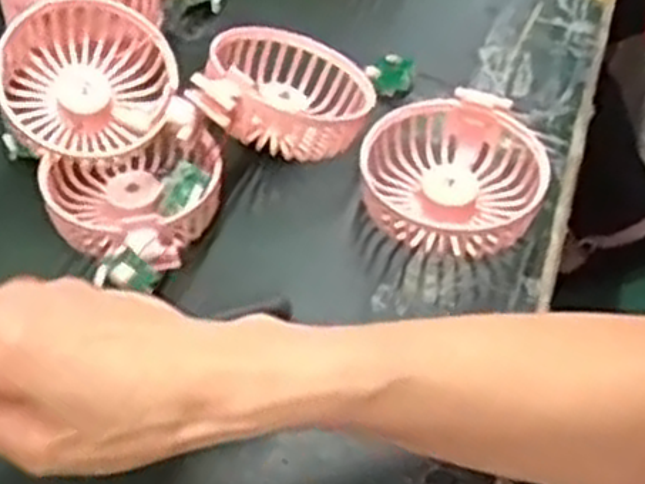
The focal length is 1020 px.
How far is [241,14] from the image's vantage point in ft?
2.072

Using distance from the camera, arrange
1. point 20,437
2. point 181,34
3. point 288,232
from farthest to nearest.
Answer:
point 181,34, point 288,232, point 20,437

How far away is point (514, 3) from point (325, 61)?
0.146 metres

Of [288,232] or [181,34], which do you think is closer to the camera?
[288,232]

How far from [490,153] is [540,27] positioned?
0.125m

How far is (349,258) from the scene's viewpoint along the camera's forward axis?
1.739 feet

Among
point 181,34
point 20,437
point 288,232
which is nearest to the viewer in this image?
point 20,437

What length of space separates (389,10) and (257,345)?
332 mm

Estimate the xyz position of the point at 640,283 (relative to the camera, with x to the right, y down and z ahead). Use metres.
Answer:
(0.389, 0.051, 1.324)

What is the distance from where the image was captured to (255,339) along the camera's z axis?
0.367 metres

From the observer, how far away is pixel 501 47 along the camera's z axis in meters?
0.621

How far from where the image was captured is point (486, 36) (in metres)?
0.630

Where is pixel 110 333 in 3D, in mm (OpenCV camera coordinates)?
(-74, 32, 351)

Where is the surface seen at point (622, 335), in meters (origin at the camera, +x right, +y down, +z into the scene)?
(0.111, 0.035, 0.401)

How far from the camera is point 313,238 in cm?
53.3

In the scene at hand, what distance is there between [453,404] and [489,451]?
0.033m

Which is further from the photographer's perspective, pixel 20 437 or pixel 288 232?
pixel 288 232

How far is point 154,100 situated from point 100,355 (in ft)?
0.674

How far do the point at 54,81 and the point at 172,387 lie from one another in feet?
0.746

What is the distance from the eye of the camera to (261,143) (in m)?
0.530

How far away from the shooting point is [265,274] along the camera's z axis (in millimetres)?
520

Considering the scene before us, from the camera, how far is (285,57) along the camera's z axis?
1.905ft
